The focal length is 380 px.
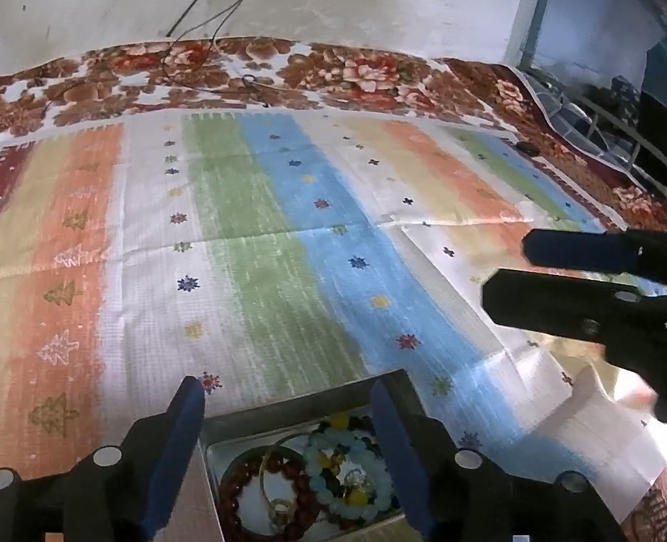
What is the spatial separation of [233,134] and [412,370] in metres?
0.53

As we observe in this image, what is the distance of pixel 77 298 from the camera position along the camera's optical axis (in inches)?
12.48

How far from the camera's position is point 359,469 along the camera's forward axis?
252 mm

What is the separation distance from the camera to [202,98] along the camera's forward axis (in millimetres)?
776

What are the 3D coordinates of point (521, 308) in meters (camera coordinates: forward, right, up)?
(0.107, 0.058, -0.011)

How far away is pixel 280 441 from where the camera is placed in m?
0.26

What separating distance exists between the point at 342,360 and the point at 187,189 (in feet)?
1.06

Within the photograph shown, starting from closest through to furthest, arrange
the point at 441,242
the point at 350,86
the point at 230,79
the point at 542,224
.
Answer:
the point at 441,242, the point at 542,224, the point at 230,79, the point at 350,86

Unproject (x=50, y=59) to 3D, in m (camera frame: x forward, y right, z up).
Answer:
(0.790, -0.835, 0.678)

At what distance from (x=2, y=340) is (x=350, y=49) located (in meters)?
1.17

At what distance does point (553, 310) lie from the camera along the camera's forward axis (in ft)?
0.32

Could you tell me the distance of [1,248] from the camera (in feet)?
1.12

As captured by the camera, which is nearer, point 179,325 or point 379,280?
point 179,325

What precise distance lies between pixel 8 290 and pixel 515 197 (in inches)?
32.58

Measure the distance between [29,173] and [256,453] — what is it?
0.58m

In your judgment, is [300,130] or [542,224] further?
[300,130]

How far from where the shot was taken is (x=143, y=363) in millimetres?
286

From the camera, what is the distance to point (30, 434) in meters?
0.20

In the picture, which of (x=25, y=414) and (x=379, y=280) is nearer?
(x=25, y=414)

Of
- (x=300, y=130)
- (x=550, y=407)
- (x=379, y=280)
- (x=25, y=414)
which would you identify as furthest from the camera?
(x=300, y=130)

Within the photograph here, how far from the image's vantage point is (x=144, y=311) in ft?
1.07

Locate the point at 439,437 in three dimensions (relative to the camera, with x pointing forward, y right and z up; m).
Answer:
(0.087, 0.028, -0.041)

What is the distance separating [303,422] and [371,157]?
52.0 centimetres
